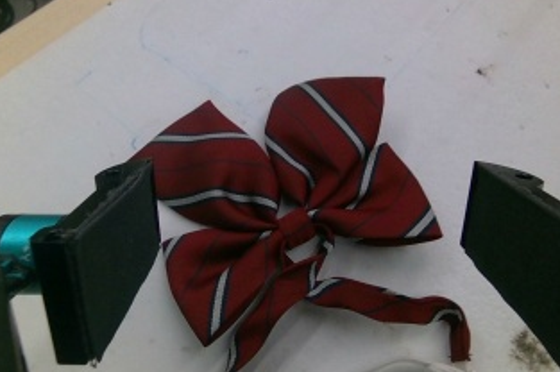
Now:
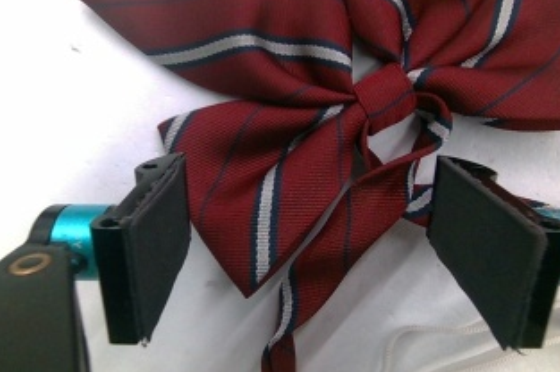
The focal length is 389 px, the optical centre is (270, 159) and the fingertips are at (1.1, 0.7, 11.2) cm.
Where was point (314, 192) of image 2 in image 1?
[250, 281]
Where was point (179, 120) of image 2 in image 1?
[175, 239]
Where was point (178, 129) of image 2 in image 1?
[173, 245]
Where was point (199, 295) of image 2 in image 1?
[176, 357]
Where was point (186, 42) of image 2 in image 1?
[184, 193]
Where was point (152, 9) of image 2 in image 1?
[166, 174]
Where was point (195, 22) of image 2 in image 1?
[190, 182]
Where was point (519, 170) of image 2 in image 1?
[387, 273]
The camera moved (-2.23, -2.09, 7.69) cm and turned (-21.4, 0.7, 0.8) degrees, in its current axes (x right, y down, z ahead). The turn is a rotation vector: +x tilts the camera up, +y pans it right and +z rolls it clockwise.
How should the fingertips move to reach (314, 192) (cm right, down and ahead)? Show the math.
In image 1: (250, 281)
Lens distortion: small
Corrected for the turn = (250, 281) rotated by (21.4, -0.7, -0.8) degrees = (247, 132)
Parallax in x = 247 - 314 = -67 px
Pixels from centre = 247 - 270 = -23 px
Depth = (focal length * move right - pixels from centre * move ahead) / parallax = (389 * (-2.23) - (-23) * 7.69) / (-67) = (-867.47 - (-176.87)) / (-67) = -690.6 / (-67) = 10.3 cm
Right of the camera = (x - centre x) * depth / focal length = (314 - 270) * 10.3 / 389 = 1.2 cm
Down from the camera = (y - centre y) * depth / focal length = (192 - 159) * 10.3 / 389 = 0.9 cm
Offset = (right, down, depth) - fingertips = (1.2, 0.9, 10.3) - (1.1, 0.7, 11.2) = (0.1, 0.2, -0.9) cm
Is that point where the fingertips would close? yes
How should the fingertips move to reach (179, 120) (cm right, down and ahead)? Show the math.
In image 1: (175, 239)
Lens distortion: small
Corrected for the turn = (175, 239) rotated by (21.4, -0.7, -0.8) degrees = (171, 93)
Parallax in y = 93 - 120 = -27 px
Pixels from centre = 93 - 159 = -66 px
Depth = (focal length * move down - pixels from centre * move ahead) / parallax = (389 * (-2.09) - (-66) * 7.69) / (-27) = (-813.01 - (-507.54)) / (-27) = -305.47 / (-27) = 11.3 cm
Right of the camera = (x - centre x) * depth / focal length = (179 - 270) * 11.3 / 389 = -2.6 cm
Down from the camera = (y - centre y) * depth / focal length = (120 - 159) * 11.3 / 389 = -1.1 cm
Offset = (right, down, depth) - fingertips = (-2.6, -1.1, 11.3) - (1.1, 0.7, 11.2) = (-3.7, -1.8, 0.1) cm
Is that point where the fingertips would close? maybe
